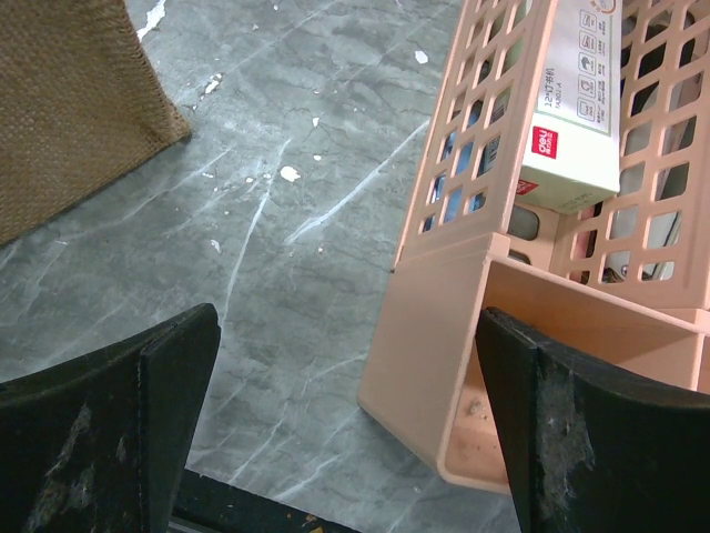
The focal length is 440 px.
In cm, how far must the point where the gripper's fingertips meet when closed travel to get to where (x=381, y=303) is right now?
5.8

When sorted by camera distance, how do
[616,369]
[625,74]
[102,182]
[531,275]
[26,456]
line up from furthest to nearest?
1. [625,74]
2. [102,182]
3. [531,275]
4. [616,369]
5. [26,456]

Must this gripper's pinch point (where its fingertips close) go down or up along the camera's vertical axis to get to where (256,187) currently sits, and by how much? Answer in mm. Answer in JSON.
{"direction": "up", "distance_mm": 51}

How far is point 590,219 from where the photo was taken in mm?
209

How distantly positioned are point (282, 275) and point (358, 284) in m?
0.04

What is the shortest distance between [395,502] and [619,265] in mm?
145

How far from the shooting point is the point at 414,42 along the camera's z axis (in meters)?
0.23

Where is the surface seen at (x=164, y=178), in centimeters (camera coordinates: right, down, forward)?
(-8.5, -3.7, 18.6)

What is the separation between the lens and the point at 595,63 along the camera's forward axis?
0.20 m

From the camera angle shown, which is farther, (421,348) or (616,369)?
(421,348)

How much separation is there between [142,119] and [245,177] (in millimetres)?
46

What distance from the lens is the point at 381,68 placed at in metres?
0.22

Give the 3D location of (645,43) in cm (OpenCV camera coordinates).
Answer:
(13.8, -10.7, 21.1)

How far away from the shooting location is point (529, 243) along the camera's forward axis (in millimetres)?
226

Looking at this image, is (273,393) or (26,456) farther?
(273,393)

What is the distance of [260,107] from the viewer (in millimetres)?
200

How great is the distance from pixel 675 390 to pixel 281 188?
0.536ft

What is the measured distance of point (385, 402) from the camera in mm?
164

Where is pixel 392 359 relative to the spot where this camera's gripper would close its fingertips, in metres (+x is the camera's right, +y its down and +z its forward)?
(0.014, 0.021, 0.022)

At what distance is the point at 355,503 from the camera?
19.4 centimetres

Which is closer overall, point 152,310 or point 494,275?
point 494,275

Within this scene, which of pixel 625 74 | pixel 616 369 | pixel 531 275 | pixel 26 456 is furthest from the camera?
pixel 625 74

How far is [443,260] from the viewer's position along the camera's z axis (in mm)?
153

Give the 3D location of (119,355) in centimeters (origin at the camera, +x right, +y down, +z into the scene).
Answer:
(-5.2, 2.0, 9.3)

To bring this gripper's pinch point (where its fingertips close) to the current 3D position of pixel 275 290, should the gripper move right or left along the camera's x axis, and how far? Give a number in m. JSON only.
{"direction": "left", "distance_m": 0.036}

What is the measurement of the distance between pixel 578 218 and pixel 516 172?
10.8 cm
